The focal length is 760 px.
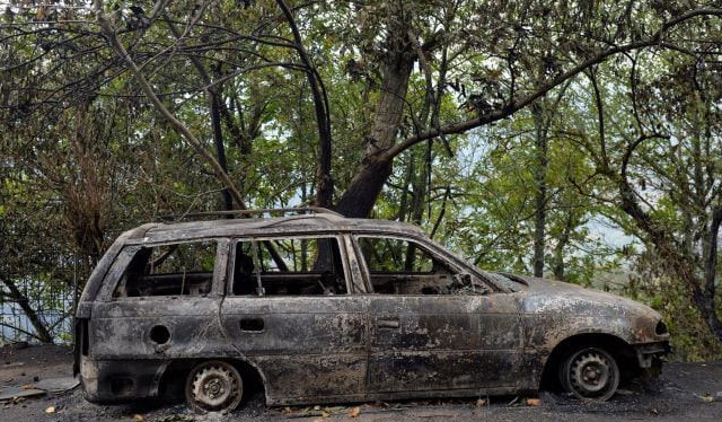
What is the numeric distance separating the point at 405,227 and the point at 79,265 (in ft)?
19.4

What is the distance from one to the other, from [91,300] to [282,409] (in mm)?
1901

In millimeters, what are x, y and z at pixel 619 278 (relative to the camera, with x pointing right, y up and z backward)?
(6685, -1732, -19583)

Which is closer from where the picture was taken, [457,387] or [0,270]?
[457,387]

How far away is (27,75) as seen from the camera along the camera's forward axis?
9544 mm

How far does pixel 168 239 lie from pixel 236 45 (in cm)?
635

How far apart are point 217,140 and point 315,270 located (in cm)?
371

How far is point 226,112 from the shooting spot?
630 inches

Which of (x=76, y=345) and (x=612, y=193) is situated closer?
(x=76, y=345)

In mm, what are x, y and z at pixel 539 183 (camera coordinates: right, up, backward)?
(4372, 677, -18502)

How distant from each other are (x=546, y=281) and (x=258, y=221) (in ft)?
9.56

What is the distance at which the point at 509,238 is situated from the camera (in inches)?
774

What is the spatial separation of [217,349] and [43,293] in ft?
23.8

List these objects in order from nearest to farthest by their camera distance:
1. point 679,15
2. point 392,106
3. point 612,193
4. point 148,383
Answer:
point 148,383, point 679,15, point 392,106, point 612,193

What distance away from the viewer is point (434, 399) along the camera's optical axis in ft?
22.1

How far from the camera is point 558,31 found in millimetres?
9153

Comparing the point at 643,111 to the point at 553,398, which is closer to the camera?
the point at 553,398

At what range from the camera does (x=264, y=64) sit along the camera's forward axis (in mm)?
9367

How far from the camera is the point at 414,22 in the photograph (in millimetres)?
9814

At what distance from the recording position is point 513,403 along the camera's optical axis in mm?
6619

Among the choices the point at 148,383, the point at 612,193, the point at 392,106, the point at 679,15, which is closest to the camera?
the point at 148,383

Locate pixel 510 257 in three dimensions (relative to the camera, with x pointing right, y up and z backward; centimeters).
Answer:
(397, -124, -2012)

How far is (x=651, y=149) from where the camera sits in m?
18.3
